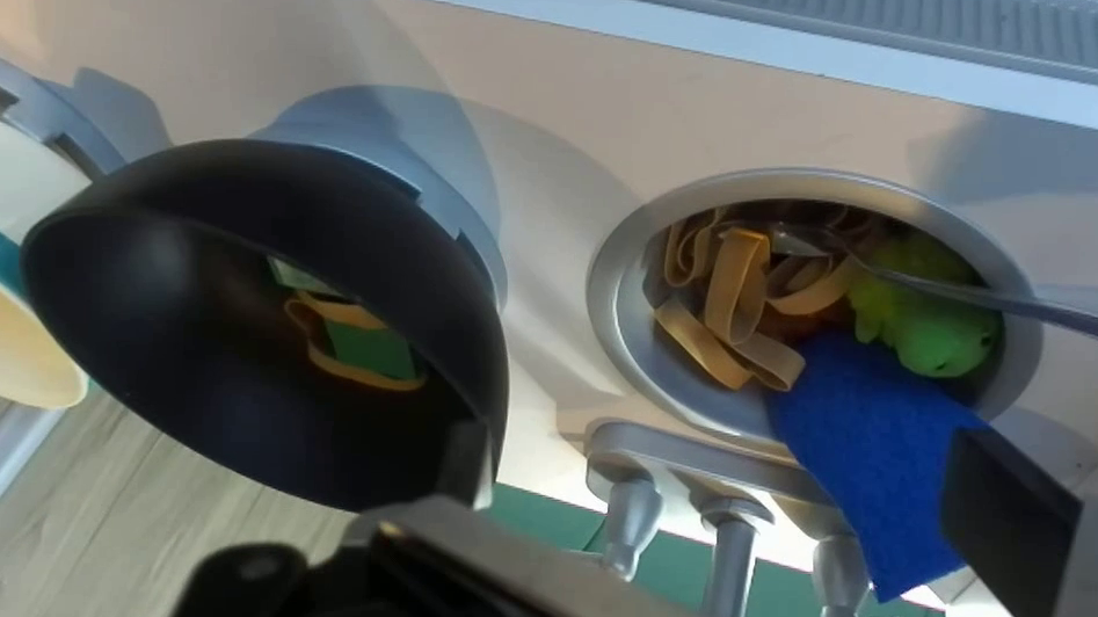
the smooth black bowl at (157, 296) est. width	14.2 cm.
